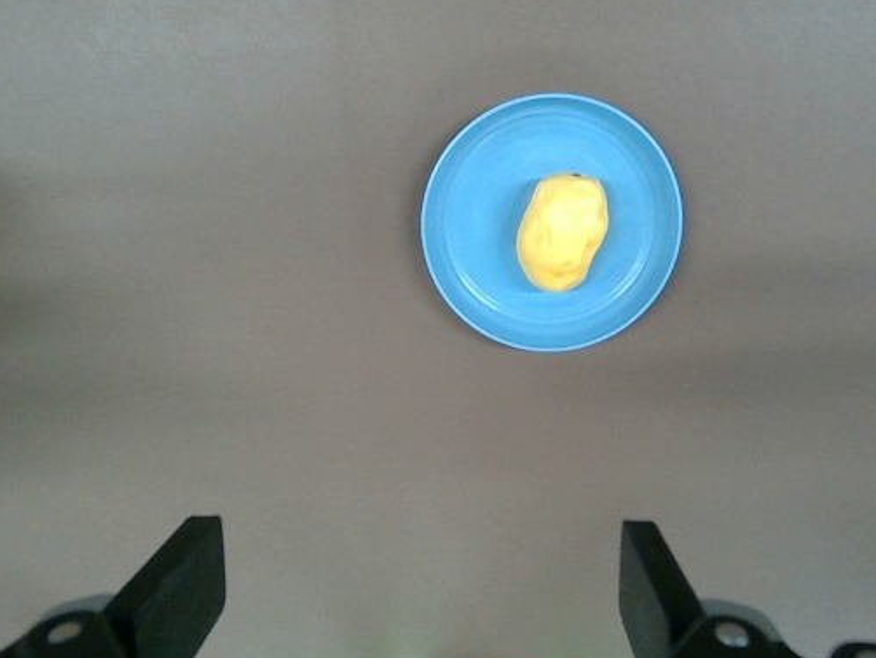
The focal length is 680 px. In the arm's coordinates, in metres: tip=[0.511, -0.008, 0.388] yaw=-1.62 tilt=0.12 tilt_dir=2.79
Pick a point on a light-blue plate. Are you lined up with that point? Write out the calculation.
Light-blue plate: at (470, 233)
Where the gripper would land: (472, 253)
Gap right in the image ≈ -0.002 m
Gap up in the image ≈ 0.016 m
Image right, in the arm's axes = (cos(yaw), sin(yaw)) = (cos(-1.62), sin(-1.62)) = (-0.049, -0.999)
Image up, in the arm's axes = (-sin(yaw), cos(yaw)) = (0.999, -0.049)
Move = gap right × image right + gap up × image up = -0.002 × (-0.049, -0.999) + 0.016 × (0.999, -0.049) = (0.016, 0.001) m
Goal = tip + move = (0.511, -0.008) + (0.016, 0.001) = (0.527, -0.007) m
Length of the move = √(0.016² + 0.001²) = 0.016 m
Lined up (within 0.02 m)? 0.016 < 0.02, so yes
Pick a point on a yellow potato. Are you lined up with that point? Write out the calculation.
Yellow potato: at (562, 233)
Where the gripper would land: (472, 253)
Gap right in the image ≈ 0.066 m
Gap up in the image ≈ 0.022 m
Image right, in the arm's axes = (cos(yaw), sin(yaw)) = (cos(-1.62), sin(-1.62)) = (-0.049, -0.999)
Image up, in the arm's axes = (-sin(yaw), cos(yaw)) = (0.999, -0.049)
Move = gap right × image right + gap up × image up = 0.066 × (-0.049, -0.999) + 0.022 × (0.999, -0.049) = (0.019, -0.067) m
Goal = tip + move = (0.511, -0.008) + (0.019, -0.067) = (0.530, -0.075) m
Length of the move = √(0.019² + (-0.067)²) = 0.070 m
Lined up (within 0.02 m)? 0.070 ≥ 0.02, so no
